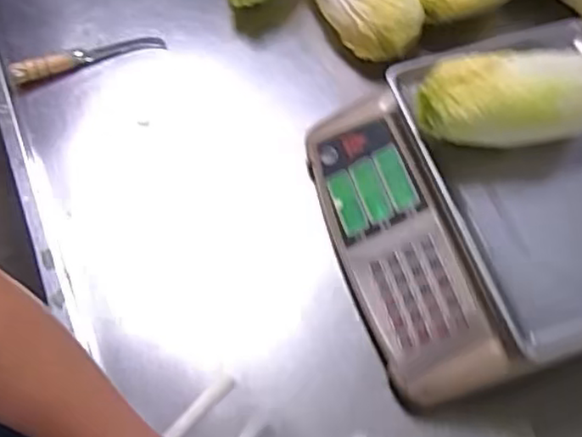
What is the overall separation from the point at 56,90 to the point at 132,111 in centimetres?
10.3

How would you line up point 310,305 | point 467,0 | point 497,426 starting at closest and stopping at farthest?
point 497,426 → point 310,305 → point 467,0

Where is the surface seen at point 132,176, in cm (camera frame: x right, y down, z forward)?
(-18.7, -4.9, 74.5)

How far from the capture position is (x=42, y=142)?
76.0cm

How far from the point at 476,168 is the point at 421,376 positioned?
8.06 inches

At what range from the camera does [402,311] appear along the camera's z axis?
0.630 metres

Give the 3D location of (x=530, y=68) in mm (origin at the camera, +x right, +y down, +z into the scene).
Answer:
(210, -132, 583)

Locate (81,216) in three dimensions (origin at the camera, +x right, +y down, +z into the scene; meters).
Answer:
(-0.237, -0.002, 0.712)

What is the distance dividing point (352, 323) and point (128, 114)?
1.211 feet

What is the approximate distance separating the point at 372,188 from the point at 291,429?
0.826 ft

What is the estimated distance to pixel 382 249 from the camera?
64.3 cm

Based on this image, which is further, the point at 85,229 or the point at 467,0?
the point at 467,0

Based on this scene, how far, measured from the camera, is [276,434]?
0.602 meters

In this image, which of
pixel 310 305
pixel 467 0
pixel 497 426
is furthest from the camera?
pixel 467 0

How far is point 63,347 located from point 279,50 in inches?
20.21

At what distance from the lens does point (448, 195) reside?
25.06 inches

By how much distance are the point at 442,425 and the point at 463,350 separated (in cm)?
7.5

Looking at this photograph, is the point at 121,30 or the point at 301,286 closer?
the point at 301,286

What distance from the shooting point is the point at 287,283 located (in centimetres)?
67.9

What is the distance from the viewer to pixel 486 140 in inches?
24.32

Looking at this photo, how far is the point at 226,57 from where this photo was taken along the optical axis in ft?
2.663

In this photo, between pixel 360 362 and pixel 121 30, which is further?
pixel 121 30

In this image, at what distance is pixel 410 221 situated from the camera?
0.640 m
